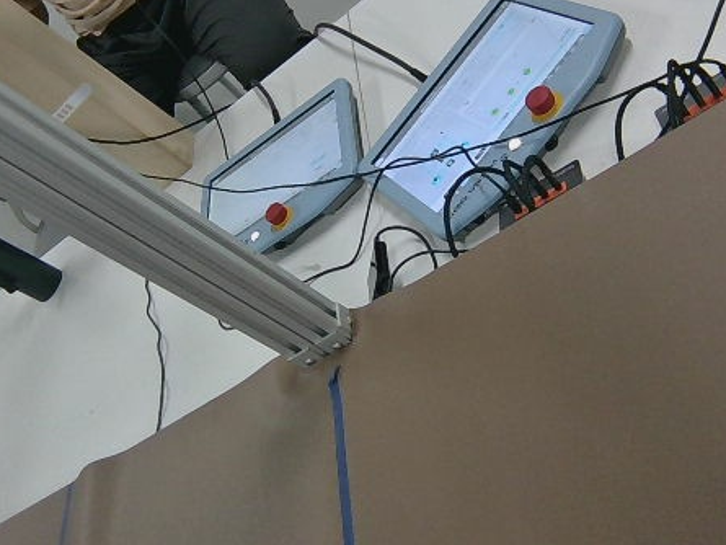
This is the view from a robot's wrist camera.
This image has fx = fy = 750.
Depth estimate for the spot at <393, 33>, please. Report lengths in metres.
roughly 1.088 metres
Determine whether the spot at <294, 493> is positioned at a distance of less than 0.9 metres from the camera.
yes
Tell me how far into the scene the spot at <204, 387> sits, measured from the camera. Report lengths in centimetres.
roughly 98.7 centimetres
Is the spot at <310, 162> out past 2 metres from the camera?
no
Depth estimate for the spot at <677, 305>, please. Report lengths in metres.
roughly 0.496 metres
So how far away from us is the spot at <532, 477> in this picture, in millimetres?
roughly 511 millimetres
